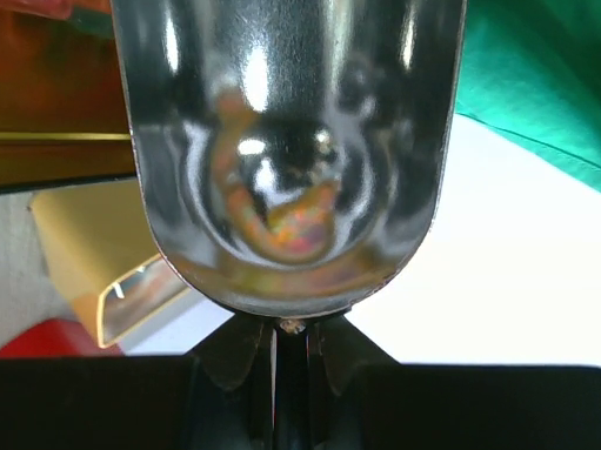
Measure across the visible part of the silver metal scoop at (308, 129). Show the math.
Actual span ≈ 5.8 cm
Edges: (131, 129), (447, 129)
Span in the image = 447 - 131 = 316 px
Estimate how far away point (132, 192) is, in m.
0.198
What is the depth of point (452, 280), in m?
0.605
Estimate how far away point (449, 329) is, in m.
0.640
